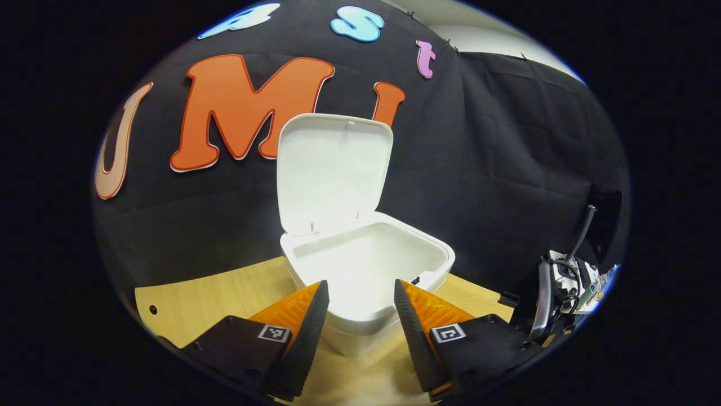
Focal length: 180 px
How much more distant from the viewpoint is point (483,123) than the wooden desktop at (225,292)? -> Roughly 0.304 metres.
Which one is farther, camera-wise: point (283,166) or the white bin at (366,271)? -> The white bin at (366,271) is deeper.
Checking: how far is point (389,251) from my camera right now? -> That's 0.352 metres.
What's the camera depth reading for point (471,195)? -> Roughly 0.759 metres.
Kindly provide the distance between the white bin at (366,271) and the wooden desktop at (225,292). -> Roughly 0.442 metres in a straight line.
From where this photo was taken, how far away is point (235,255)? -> The camera is 0.431 metres from point (235,255).
